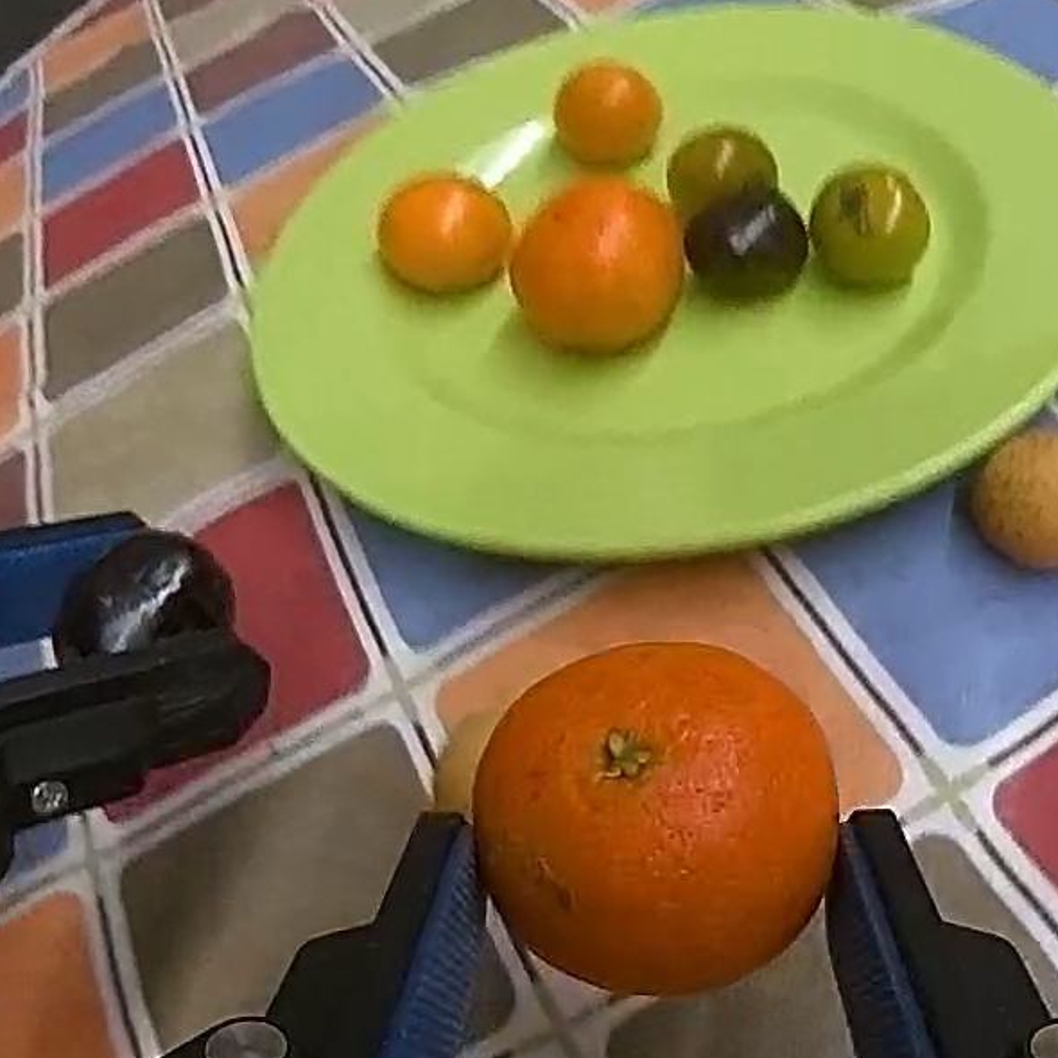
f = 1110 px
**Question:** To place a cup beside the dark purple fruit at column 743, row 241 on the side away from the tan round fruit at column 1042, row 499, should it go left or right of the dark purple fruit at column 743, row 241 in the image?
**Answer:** left

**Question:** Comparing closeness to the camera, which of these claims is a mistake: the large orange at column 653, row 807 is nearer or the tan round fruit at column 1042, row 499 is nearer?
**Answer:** the tan round fruit is nearer

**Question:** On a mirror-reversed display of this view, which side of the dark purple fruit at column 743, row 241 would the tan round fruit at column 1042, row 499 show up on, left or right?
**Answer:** left

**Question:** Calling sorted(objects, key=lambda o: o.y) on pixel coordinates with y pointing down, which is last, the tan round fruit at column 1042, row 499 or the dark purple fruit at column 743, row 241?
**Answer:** the tan round fruit

